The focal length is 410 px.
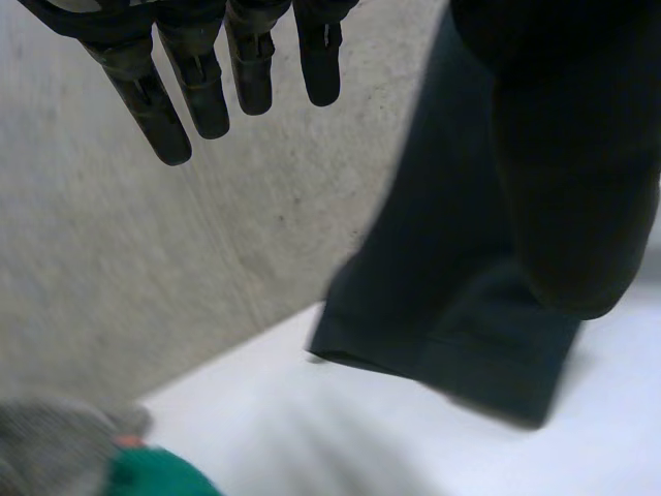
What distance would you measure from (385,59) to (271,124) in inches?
10.31

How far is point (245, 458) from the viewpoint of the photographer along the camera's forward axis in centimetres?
30.5

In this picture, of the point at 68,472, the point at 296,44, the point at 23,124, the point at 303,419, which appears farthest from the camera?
the point at 296,44

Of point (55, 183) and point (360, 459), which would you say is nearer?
point (360, 459)

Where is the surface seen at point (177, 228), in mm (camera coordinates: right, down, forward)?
(-227, -33, 595)

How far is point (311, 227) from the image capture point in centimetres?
67.8

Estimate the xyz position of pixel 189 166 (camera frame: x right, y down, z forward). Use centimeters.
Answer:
(-21.2, -12.6, 60.4)

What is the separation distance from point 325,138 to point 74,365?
505mm

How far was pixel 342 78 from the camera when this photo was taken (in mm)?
707

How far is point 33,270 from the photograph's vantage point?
1.721 feet

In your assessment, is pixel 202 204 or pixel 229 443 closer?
pixel 229 443

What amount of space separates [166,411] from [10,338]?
232 mm

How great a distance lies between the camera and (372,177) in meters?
0.726

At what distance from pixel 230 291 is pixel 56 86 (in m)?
0.366

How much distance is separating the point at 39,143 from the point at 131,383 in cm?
34.8

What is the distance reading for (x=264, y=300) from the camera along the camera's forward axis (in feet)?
2.116

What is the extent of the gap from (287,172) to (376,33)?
0.317 m

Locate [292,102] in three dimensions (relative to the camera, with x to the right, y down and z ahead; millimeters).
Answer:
(-64, -246, 670)

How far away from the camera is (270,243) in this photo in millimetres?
650

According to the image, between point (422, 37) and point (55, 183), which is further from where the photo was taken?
point (422, 37)

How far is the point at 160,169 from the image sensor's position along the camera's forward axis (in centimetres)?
58.8

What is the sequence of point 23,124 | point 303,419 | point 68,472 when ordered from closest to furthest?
point 68,472, point 303,419, point 23,124

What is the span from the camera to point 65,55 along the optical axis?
0.543 m
